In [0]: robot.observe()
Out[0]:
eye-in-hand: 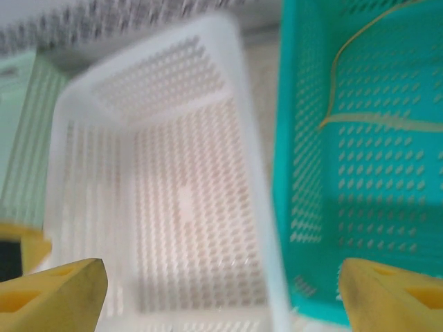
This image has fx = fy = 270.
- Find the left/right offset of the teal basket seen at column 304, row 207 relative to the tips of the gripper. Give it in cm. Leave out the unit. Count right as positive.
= +7.4
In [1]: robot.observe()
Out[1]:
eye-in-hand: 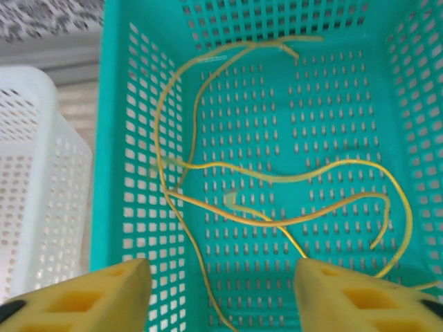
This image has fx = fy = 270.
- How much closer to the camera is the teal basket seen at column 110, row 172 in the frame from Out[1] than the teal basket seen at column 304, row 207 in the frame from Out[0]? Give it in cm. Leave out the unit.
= 6.3
